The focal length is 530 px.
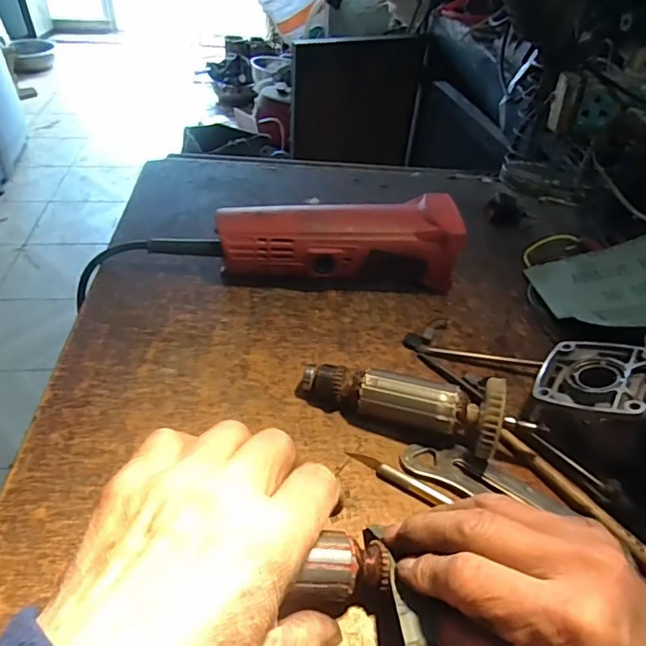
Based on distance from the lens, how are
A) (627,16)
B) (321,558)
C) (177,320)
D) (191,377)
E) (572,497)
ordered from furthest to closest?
(627,16) > (177,320) > (191,377) > (572,497) > (321,558)

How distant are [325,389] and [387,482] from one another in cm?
7.2

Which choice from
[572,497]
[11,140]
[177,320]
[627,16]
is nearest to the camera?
[572,497]

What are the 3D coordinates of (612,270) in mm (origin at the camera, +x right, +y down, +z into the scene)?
(262, -47, 475)

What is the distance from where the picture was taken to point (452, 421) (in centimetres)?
32.4

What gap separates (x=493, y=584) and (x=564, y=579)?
2.7cm

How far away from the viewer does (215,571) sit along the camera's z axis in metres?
0.181

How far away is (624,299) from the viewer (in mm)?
449

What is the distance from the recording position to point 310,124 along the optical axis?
145.1 cm

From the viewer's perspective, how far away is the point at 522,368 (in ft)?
1.324

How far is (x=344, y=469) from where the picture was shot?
12.83 inches

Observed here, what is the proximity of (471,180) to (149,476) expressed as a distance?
21.94 inches

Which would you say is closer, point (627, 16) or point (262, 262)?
point (262, 262)

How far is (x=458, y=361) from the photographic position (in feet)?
1.316

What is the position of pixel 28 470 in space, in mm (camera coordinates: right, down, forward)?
(-168, 84, 301)

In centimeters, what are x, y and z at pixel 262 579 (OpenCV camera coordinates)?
(-2.1, 9.0, 18.4)

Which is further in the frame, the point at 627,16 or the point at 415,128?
the point at 415,128

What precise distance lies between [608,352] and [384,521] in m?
0.191

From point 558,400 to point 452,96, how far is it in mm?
866

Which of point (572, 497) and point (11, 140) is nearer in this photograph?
point (572, 497)

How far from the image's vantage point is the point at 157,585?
179 mm

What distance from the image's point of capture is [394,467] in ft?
1.074

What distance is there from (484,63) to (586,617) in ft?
3.541
